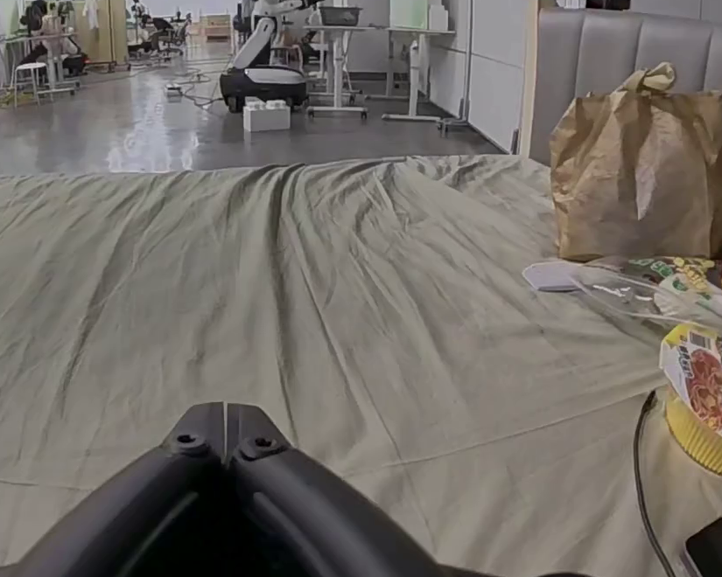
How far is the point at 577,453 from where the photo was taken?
394 millimetres

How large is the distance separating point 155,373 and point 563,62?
97.0cm

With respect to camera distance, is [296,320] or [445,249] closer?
[296,320]

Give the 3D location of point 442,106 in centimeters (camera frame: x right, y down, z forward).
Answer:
(72.3, -146.7, 394.6)

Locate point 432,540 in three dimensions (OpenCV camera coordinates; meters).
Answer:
(0.057, 0.173, 0.322)

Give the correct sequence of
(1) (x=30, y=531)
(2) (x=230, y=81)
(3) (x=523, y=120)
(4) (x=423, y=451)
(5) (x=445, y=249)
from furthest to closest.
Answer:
(2) (x=230, y=81), (3) (x=523, y=120), (5) (x=445, y=249), (4) (x=423, y=451), (1) (x=30, y=531)

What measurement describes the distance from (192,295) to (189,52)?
21.696 feet

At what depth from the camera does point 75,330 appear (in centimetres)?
45.9

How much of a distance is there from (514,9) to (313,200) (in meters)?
2.35

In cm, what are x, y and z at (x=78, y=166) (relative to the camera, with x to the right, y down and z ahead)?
(-172.7, -72.5, 264.2)

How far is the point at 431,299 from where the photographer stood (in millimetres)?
587

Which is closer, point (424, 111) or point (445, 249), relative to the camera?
point (445, 249)

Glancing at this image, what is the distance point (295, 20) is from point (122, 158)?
210.2 cm

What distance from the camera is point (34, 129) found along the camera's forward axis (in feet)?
11.20

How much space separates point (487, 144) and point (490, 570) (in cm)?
324.1

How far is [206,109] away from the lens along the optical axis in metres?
4.04

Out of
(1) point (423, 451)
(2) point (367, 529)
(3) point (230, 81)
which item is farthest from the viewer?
(3) point (230, 81)

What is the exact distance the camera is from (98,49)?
221.60 inches

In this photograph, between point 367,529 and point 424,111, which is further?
point 424,111

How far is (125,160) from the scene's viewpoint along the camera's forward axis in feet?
9.10

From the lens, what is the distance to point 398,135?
135.18 inches

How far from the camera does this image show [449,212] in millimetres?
817

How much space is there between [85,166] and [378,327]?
110.91 inches
